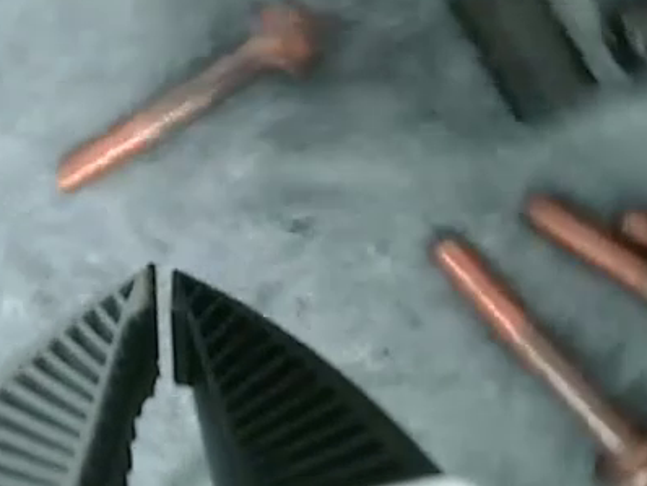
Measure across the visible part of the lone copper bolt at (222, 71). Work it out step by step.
True size: about 7.3 cm
Edges: (67, 153), (319, 21)
Apparent size = sqrt((319 - 67)^2 + (153 - 21)^2) = 284 px
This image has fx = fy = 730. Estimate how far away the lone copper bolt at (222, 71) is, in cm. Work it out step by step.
Depth = focal length * true size / apparent size = 730 * 7.3 / 284 = 18.8 cm
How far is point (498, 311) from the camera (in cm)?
17.0
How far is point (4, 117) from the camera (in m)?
0.195
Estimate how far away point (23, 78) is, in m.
0.192
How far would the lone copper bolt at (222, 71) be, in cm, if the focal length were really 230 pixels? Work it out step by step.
Depth = focal length * true size / apparent size = 230 * 7.3 / 284 = 5.9 cm
